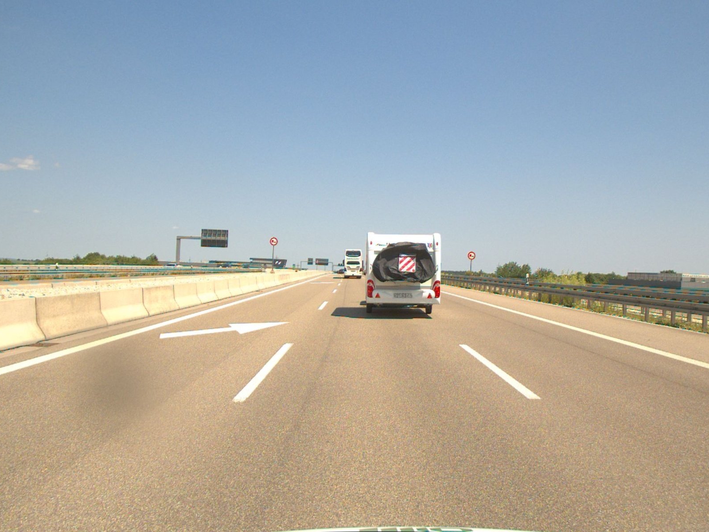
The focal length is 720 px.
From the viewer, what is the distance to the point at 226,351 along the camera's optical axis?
1280cm

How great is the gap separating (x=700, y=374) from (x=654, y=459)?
18.7 feet

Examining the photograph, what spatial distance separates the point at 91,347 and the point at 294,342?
3.83m

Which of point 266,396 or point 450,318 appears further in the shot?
point 450,318

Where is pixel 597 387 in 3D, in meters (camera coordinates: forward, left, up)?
(9.36, -3.20, -1.52)

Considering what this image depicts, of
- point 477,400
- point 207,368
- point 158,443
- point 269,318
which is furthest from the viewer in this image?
point 269,318

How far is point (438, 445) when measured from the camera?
250 inches

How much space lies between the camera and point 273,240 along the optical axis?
67.1 m

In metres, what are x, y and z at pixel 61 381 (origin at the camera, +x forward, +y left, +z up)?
(9.42, 3.79, -1.42)

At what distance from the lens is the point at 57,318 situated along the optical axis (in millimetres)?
15116

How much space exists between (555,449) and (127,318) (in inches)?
597

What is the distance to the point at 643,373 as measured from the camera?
1060 cm

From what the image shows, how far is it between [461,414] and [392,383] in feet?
6.95

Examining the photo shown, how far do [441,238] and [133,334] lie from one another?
9.17 m

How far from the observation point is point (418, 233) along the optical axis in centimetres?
2089

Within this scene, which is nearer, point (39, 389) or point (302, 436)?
point (302, 436)

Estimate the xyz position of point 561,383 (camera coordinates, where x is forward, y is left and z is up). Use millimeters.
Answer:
(9637, -2816, -1516)

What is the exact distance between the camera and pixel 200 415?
24.4ft

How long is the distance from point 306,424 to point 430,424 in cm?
121

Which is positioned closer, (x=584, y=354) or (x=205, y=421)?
(x=205, y=421)

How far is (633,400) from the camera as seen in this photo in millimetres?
8418

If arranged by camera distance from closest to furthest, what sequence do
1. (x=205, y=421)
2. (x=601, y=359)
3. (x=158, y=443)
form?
(x=158, y=443) → (x=205, y=421) → (x=601, y=359)

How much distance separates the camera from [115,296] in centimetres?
1884
